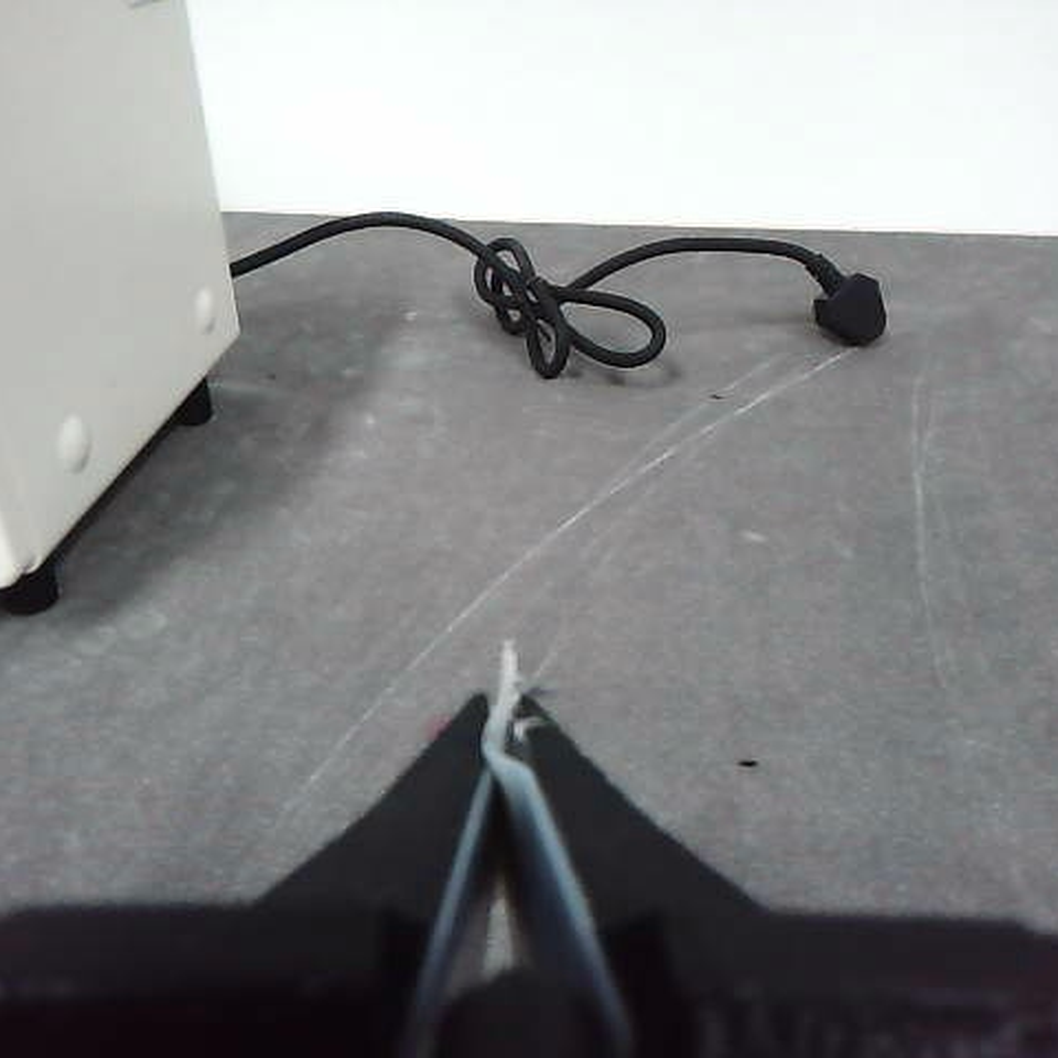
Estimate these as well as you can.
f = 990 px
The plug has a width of 0.04 m.
